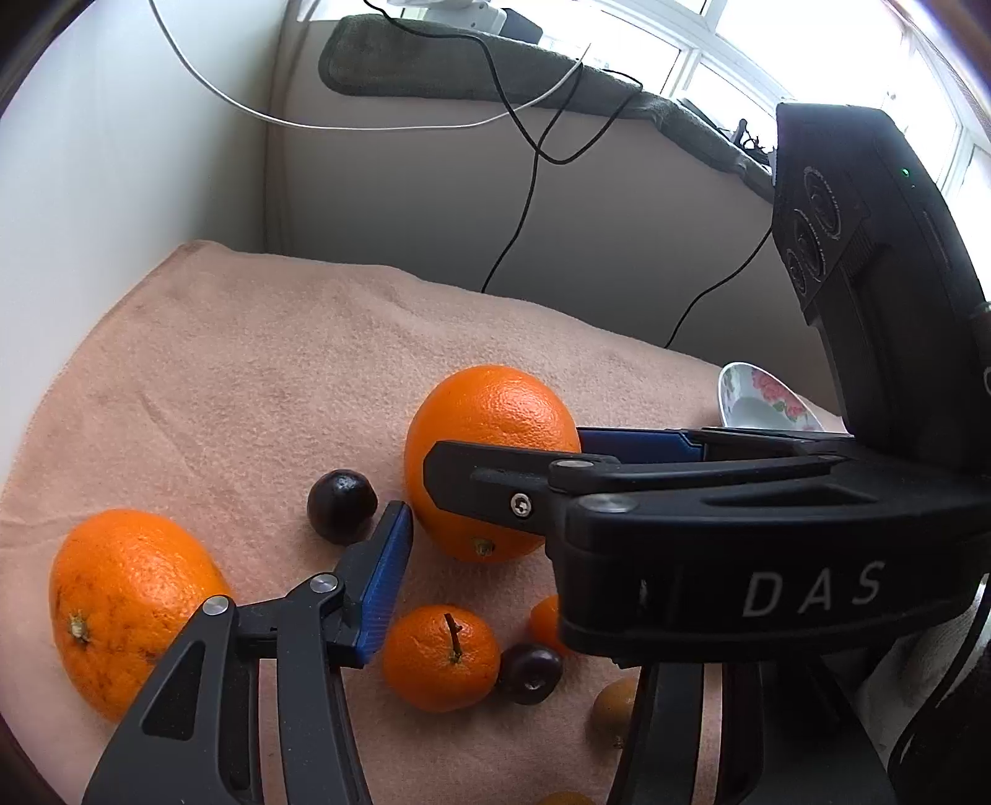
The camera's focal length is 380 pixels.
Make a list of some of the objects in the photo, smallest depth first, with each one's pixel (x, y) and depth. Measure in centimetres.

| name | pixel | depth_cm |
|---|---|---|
| large orange | [437, 659] | 9.1 |
| brown round fruit | [612, 708] | 9.7 |
| dark purple round fruit | [529, 673] | 10.2 |
| large orange | [503, 405] | 11.7 |
| dark purple round fruit | [339, 503] | 12.0 |

